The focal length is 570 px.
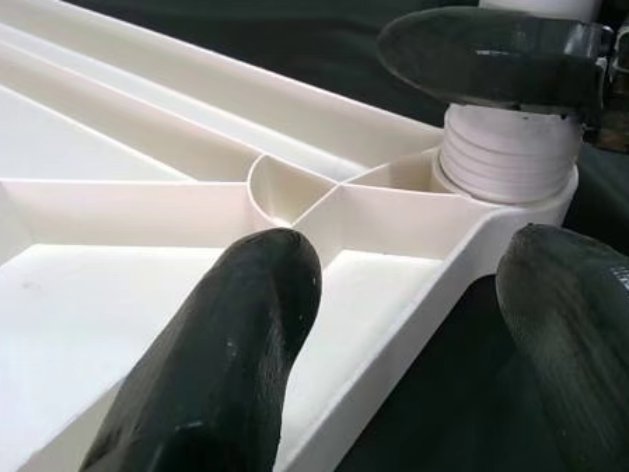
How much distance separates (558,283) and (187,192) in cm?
12.9

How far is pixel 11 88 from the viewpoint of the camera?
30.5 cm

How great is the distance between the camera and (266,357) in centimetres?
7.2

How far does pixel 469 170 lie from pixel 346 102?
0.07 metres

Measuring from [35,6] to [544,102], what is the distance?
309 millimetres

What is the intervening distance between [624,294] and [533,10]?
10.2cm

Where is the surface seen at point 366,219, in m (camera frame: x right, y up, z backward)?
(0.017, 0.006, -0.189)

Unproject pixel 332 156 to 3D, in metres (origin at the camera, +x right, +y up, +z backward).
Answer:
(0.007, 0.034, -0.239)

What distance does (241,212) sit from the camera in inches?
7.24

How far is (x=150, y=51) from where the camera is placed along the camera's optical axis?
0.28 m

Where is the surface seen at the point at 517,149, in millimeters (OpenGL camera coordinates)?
(60, 26, -165)

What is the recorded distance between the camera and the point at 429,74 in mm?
145

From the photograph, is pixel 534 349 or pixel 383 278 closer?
pixel 534 349

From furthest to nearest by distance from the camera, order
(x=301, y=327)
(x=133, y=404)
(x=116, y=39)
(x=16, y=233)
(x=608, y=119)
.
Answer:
(x=116, y=39) > (x=16, y=233) > (x=608, y=119) > (x=301, y=327) > (x=133, y=404)

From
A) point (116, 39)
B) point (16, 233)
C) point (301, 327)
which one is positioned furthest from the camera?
point (116, 39)

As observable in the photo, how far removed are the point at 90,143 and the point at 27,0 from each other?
142 millimetres

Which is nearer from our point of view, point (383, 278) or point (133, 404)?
point (133, 404)

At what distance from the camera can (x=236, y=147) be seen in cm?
21.2

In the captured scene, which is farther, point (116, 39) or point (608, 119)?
point (116, 39)

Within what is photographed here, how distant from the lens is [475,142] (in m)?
0.17

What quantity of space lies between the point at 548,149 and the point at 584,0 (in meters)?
0.04

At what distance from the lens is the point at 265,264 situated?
81mm

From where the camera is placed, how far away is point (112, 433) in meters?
0.06
